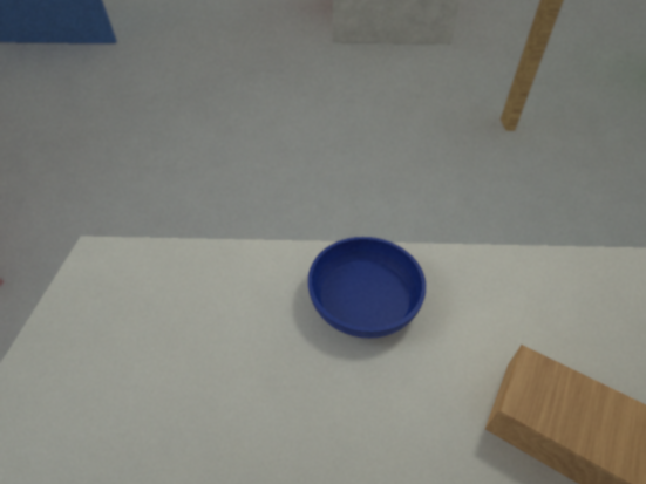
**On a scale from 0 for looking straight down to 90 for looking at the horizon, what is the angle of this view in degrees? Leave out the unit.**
43

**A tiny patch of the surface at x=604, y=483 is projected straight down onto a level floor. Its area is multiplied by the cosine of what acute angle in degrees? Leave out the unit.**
90

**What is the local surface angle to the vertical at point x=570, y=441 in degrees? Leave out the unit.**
89

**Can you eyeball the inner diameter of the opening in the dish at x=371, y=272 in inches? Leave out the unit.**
2.7

